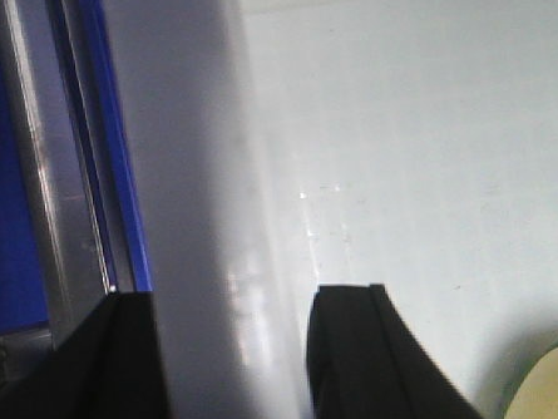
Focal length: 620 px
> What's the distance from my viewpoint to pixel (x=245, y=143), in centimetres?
Maybe 7.0 cm.
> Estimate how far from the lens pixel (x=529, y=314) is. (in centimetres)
About 31.7 cm.
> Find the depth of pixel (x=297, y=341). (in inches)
Around 2.9 in.
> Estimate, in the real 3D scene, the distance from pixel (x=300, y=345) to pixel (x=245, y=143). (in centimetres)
Roughly 2.5 cm.
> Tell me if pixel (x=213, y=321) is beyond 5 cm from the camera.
yes
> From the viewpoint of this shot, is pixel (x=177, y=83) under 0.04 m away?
no
